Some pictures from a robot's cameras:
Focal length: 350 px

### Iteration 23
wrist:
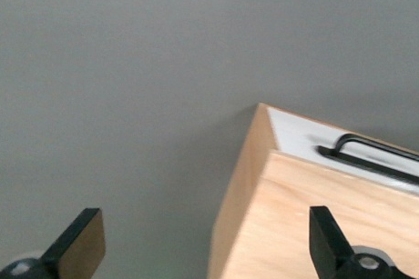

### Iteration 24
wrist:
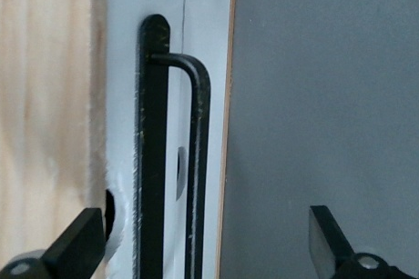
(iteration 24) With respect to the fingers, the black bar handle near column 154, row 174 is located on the left.
